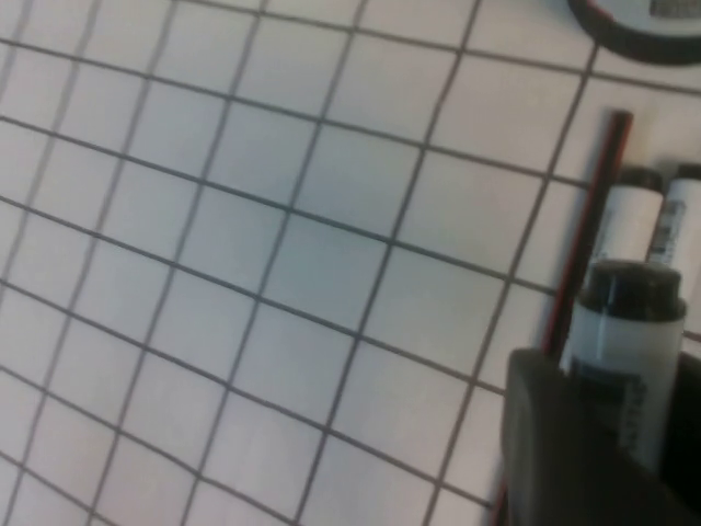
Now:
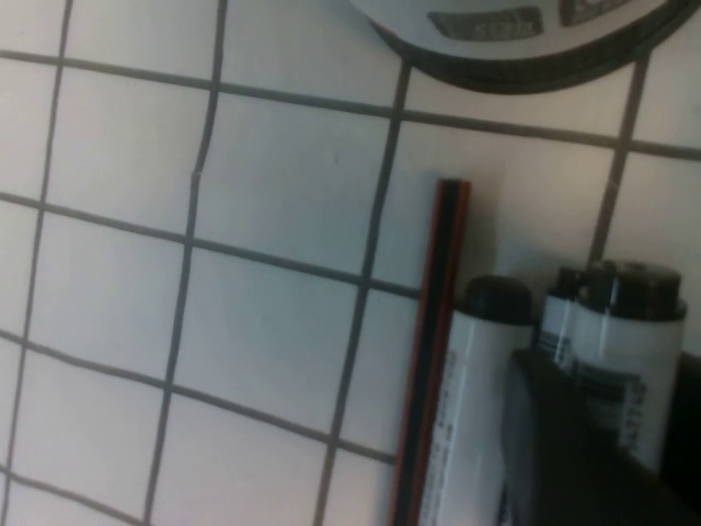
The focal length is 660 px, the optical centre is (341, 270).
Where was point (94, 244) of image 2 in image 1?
[357, 145]
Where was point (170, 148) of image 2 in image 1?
[424, 85]
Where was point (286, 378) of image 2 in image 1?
[484, 236]
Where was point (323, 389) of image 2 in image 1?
[510, 243]
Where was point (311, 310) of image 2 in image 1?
[509, 192]
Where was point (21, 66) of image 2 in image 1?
[323, 26]
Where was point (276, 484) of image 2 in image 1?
[467, 305]
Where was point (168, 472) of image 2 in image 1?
[388, 296]
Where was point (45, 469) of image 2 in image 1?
[293, 293]
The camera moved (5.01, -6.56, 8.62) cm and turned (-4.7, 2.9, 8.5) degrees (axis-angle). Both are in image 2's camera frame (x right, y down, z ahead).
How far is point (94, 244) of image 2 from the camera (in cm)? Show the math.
Same point in image 1: (357, 145)
Lens distortion: small
With the camera's turn undone = (357, 145) rotated by (4.7, -2.9, -8.5) degrees = (301, 89)
Parallax in x = 301 - 94 = 207 px
Pixels from centre = 301 - 341 = -40 px
Depth = (focal length * move right - pixels from centre * move ahead) / parallax = (660 * 5.01 - (-40) * 8.62) / 207 = (3306.6 - (-344.8)) / 207 = 3651.4 / 207 = 17.6 cm
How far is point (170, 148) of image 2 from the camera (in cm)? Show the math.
Same point in image 1: (424, 85)
Lens distortion: small
With the camera's turn undone = (424, 85) rotated by (4.7, -2.9, -8.5) degrees = (359, 18)
Parallax in x = 359 - 170 = 189 px
Pixels from centre = 359 - 341 = 18 px
Depth = (focal length * move right - pixels from centre * move ahead) / parallax = (660 * 5.01 - 18 * 8.62) / 189 = (3306.6 - 155.16) / 189 = 3151.44 / 189 = 16.7 cm
